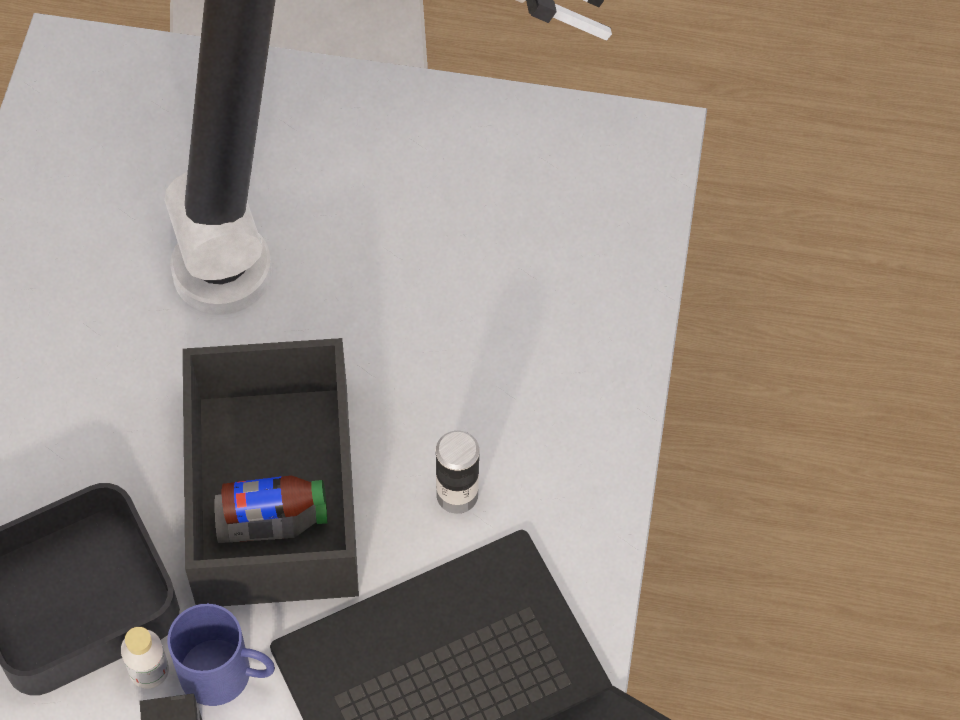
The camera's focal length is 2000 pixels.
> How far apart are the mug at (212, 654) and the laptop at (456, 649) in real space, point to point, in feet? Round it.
1 ft.
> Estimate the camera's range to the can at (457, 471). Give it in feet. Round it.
8 ft.
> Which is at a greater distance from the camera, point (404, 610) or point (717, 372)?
Point (717, 372).
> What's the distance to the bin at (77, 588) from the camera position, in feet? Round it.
8 ft.
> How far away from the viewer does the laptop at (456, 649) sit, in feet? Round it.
8 ft.
